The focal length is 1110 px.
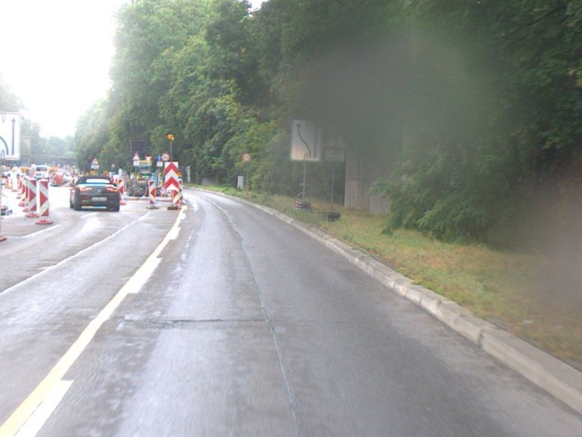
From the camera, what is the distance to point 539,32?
688 inches

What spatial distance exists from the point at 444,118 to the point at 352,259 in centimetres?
397

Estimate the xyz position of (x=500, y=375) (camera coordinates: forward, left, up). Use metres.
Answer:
(8.70, -1.62, -1.16)

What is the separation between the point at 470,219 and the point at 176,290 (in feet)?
33.8

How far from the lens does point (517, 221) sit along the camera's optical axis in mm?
27613

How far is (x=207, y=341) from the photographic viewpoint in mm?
10259

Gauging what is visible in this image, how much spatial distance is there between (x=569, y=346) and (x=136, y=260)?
11332mm

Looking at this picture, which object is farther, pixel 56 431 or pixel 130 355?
pixel 130 355

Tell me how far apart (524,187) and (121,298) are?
1599 cm

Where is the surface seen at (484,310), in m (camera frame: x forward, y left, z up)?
(11.37, -1.96, -0.88)

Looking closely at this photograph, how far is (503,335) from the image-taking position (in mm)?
9804

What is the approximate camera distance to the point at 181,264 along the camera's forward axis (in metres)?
18.4

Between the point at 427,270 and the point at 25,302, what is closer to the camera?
the point at 25,302

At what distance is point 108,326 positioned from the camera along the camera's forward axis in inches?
431

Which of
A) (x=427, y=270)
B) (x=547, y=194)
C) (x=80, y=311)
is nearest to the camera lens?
(x=80, y=311)

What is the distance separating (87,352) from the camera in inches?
377

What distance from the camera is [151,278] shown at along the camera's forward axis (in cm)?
1597

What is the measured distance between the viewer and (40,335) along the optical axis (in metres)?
10.4

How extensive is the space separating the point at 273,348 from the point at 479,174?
14.3 meters

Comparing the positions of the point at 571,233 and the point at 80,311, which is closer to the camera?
the point at 80,311

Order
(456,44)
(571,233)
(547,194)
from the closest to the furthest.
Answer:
(456,44)
(571,233)
(547,194)

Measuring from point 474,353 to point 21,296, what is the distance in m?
6.18

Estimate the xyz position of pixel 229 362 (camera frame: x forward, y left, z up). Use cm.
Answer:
(921, 50, -112)
